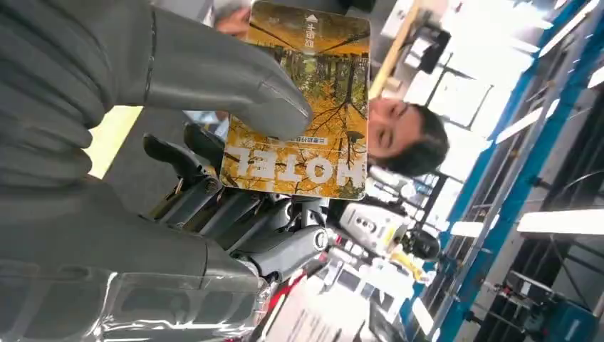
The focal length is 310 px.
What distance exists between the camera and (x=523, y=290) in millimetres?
1555

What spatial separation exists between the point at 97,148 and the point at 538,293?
189.6 centimetres

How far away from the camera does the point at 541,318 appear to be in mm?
1463

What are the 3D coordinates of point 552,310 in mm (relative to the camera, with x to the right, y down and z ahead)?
(1172, 642, 1430)

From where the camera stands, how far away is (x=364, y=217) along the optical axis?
1.742 meters

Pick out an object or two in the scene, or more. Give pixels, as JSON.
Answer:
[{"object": "card", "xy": [333, 114]}]

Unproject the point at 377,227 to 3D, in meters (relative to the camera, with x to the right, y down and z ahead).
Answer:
(0.419, 0.304, 1.727)

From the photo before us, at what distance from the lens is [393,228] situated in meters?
1.693

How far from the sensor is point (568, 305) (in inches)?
54.36

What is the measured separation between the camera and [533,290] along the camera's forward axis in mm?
1513

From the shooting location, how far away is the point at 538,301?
1486mm

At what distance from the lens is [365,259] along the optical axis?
186.5 cm
